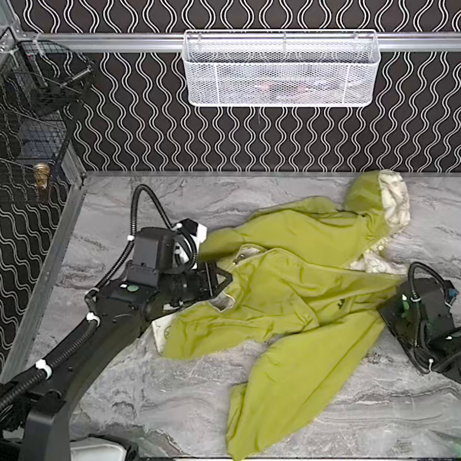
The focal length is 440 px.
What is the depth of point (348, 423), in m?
0.825
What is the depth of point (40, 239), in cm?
107.7
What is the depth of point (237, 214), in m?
1.132
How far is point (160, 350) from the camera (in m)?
0.903
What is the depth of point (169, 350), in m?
0.902
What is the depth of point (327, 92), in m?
0.912
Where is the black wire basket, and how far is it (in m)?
(12, 135), 0.955 m
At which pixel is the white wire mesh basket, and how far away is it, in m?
(334, 73), 0.959 m
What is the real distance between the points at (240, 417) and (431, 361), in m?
0.344
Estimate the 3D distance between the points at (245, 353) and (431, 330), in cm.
37.6
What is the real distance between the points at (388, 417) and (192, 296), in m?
0.439
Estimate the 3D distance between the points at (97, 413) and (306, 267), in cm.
51.6
